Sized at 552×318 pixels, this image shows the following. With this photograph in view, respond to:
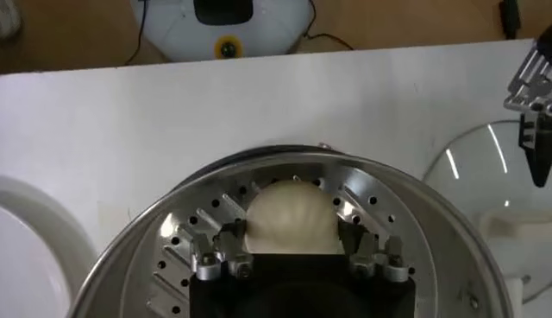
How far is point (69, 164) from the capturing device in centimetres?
35.6

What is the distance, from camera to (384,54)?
15.53 inches

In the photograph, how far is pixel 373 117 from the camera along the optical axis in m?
0.398

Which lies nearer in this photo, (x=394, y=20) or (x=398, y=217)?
(x=398, y=217)

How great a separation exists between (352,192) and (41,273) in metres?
0.392

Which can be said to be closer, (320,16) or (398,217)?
(398,217)

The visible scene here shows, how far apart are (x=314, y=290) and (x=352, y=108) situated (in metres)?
0.308

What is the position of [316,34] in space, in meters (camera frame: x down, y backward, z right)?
(-0.478, -1.078, 0.141)

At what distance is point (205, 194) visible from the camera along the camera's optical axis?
23.0 cm

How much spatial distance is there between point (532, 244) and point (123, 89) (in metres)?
0.626

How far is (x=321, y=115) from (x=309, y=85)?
4.4 centimetres

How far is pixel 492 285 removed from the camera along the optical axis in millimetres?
192

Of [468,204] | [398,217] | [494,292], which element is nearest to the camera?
[494,292]

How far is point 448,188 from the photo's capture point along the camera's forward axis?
0.414 metres

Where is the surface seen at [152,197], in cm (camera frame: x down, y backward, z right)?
(4.9, -37.0, -16.7)

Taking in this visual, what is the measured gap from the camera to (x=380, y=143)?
402 mm

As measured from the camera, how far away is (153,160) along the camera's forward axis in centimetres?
36.7
